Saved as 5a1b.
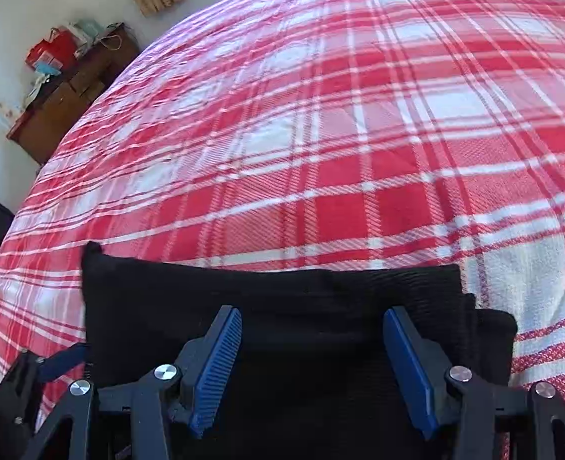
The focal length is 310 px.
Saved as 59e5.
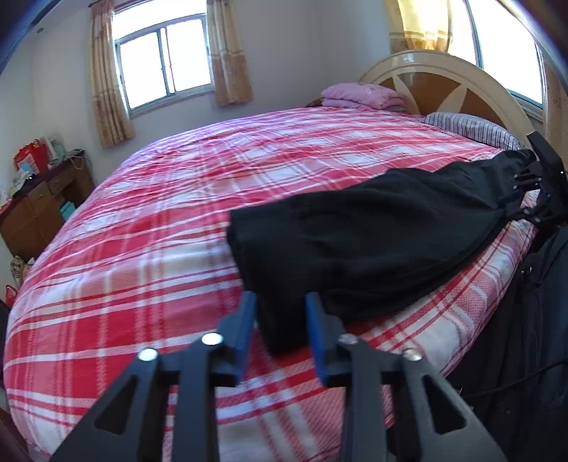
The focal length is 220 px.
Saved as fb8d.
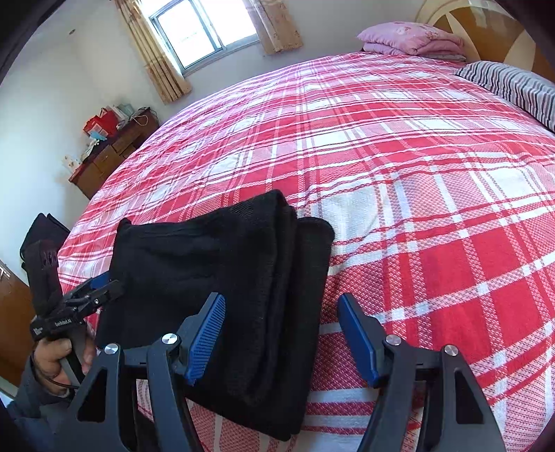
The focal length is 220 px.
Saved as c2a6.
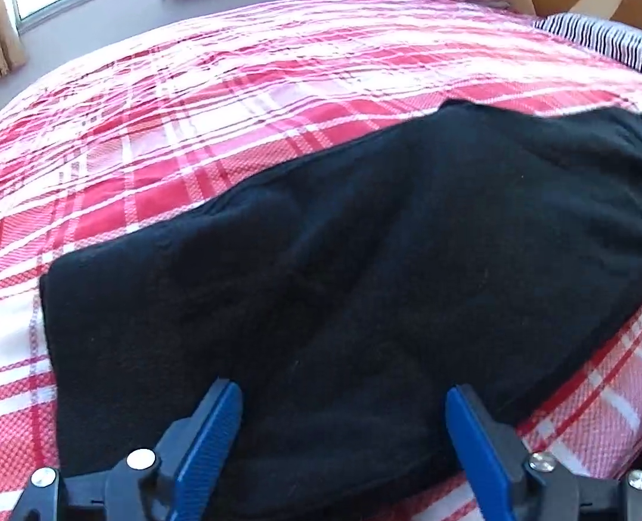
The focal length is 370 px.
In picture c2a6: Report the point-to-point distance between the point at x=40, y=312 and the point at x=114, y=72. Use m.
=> 0.591
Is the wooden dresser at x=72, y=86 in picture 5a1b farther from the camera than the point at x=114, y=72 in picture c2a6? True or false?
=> true
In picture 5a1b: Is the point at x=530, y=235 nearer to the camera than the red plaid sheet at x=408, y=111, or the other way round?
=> point at x=530, y=235
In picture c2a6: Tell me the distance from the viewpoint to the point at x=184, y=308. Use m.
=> 0.118
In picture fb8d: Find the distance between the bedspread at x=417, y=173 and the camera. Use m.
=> 0.145
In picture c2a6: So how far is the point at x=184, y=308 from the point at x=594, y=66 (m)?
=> 0.824
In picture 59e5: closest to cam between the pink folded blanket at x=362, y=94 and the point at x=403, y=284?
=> point at x=403, y=284
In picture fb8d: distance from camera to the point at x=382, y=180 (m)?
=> 0.157
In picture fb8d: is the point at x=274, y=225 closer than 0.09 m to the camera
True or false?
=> false
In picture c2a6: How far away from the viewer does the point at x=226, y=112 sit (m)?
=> 0.280
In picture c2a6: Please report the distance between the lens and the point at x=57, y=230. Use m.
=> 0.178
